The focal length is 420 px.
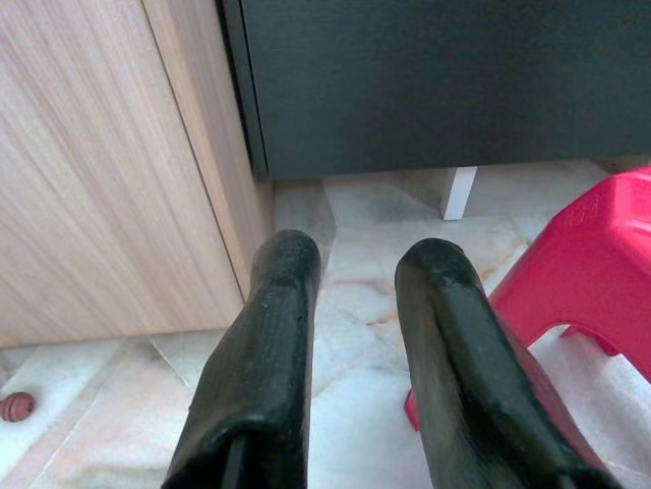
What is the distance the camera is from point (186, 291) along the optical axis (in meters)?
0.528

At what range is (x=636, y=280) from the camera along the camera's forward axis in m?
0.227

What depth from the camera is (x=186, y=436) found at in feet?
0.215

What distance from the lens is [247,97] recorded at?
1.662 feet

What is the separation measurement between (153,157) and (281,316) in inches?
13.49

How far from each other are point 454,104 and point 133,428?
25.49 inches

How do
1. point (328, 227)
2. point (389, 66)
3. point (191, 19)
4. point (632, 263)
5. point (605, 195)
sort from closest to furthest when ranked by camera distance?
point (632, 263), point (605, 195), point (191, 19), point (389, 66), point (328, 227)

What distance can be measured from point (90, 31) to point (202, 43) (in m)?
0.103

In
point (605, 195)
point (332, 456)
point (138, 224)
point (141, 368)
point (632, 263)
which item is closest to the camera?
point (632, 263)

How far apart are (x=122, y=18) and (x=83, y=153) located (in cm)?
13.0

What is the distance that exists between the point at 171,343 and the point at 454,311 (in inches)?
27.90

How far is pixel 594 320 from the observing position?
0.259 meters

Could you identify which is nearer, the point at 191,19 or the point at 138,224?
the point at 191,19

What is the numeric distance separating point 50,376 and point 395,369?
1.822 ft

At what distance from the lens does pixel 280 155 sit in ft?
1.915

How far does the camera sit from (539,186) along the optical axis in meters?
0.938

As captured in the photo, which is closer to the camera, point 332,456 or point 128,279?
point 128,279

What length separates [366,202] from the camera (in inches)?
36.09

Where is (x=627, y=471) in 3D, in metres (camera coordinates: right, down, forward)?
(0.403, 0.305, 0.559)

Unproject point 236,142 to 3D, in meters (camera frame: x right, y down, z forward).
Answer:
(-0.110, -0.122, 0.496)

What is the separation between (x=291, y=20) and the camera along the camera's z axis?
0.448 m

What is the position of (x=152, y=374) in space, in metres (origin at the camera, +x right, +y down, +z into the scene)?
(-0.284, 0.209, 0.667)

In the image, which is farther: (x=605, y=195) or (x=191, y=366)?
(x=191, y=366)
